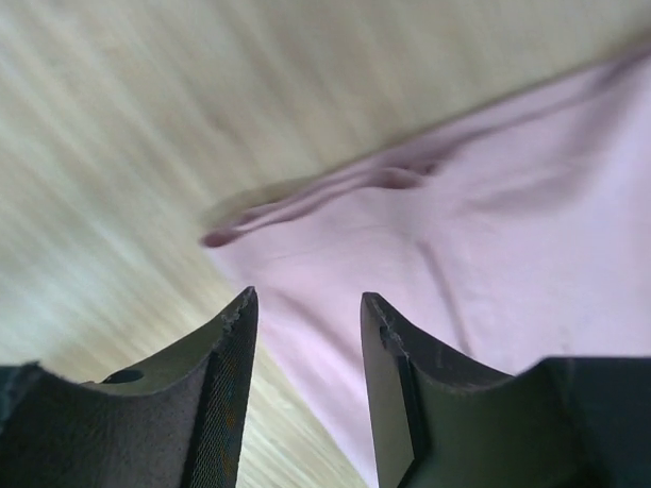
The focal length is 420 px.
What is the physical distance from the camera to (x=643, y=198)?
19.5cm

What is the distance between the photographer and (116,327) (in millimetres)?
227

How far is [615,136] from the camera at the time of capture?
18.3cm

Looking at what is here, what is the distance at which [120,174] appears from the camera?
7.33 inches

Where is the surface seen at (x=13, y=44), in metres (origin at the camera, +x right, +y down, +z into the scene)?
(-0.121, -0.078, 0.160)

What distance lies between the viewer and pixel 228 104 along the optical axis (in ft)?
0.568

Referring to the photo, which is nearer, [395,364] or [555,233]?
[395,364]

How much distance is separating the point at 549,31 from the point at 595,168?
0.214 feet

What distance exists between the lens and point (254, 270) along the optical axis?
211 mm

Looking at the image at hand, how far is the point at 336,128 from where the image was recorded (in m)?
0.179

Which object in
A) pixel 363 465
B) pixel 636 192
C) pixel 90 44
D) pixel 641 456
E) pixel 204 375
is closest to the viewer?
pixel 641 456

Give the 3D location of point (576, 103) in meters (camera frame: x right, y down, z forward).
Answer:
(0.106, -0.059, 0.176)

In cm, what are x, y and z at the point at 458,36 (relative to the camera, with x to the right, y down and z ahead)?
(5.2, -8.1, 16.3)

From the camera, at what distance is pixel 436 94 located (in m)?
0.173

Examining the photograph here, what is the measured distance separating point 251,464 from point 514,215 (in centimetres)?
23.5

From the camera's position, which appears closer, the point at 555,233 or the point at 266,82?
the point at 266,82

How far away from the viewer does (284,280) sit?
215 mm

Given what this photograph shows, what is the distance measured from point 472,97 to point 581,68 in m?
0.044

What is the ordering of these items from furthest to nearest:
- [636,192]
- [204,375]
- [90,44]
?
[636,192] → [90,44] → [204,375]

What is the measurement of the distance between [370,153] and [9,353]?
0.759 ft

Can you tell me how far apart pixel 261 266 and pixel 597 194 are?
0.163 metres

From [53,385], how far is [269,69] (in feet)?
0.510
